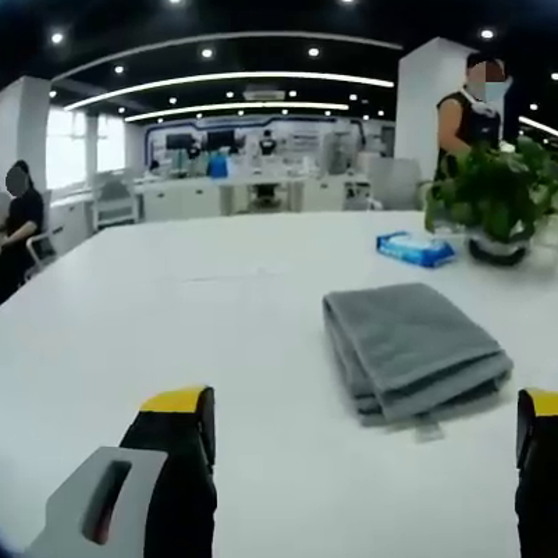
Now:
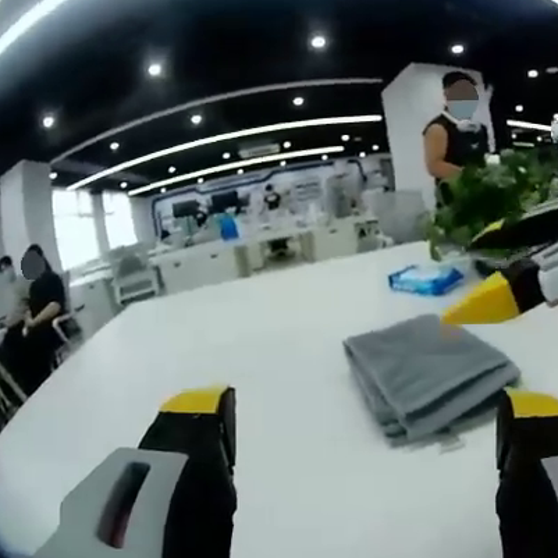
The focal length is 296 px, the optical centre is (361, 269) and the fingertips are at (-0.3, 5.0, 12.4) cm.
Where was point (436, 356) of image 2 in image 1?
[422, 331]
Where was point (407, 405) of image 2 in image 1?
[387, 380]
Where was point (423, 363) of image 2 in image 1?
[408, 336]
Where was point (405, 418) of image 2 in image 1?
[383, 394]
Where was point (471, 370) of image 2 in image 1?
[462, 353]
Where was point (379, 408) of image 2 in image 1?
[355, 378]
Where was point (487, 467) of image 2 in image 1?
[476, 461]
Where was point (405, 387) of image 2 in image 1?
[387, 360]
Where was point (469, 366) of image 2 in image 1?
[460, 348]
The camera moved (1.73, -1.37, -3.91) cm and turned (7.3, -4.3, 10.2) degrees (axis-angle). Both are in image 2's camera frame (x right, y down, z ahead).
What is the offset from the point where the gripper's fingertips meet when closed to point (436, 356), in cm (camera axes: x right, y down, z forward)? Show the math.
Same point in image 1: (422, 331)
Lens distortion: small
Without the rotation = (422, 331) rotated by (-7.3, 4.3, -10.2) degrees = (462, 359)
Disparity in x = 462 - 436 = 26 px
Pixels from centre = 462 - 361 = 101 px
Depth = (focal length * move right - pixels from centre * move ahead) / disparity = (296 * 1.73 - 101 * (-3.91)) / 26 = (512.08 - (-394.91)) / 26 = 906.99 / 26 = 34.9 cm
Right of the camera: about 9.3 cm
Down from the camera: about 10.8 cm
Offset = (right, down, depth) - fingertips = (9.3, 10.8, 34.9) - (-0.3, 5.0, 12.4) = (9.6, 5.8, 22.5) cm
Would the fingertips close on that exact spot? no
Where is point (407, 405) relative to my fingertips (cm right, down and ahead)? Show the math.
Same point in image 1: (387, 380)
Lens distortion: noticeable, but triangulation still works here
Without the rotation = (387, 380) rotated by (-7.3, 4.3, -10.2) degrees = (436, 418)
Disparity in x = 436 - 407 = 29 px
Pixels from centre = 436 - 361 = 75 px
Depth = (focal length * move right - pixels from centre * move ahead) / disparity = (296 * 1.73 - 75 * (-3.91)) / 29 = (512.08 - (-293.25)) / 29 = 805.33 / 29 = 27.8 cm
Right of the camera: about 4.6 cm
Down from the camera: about 13.9 cm
Offset = (right, down, depth) - fingertips = (4.6, 13.9, 27.8) - (-0.3, 5.0, 12.4) = (4.9, 8.9, 15.4) cm
Would the fingertips close on that exact spot? no
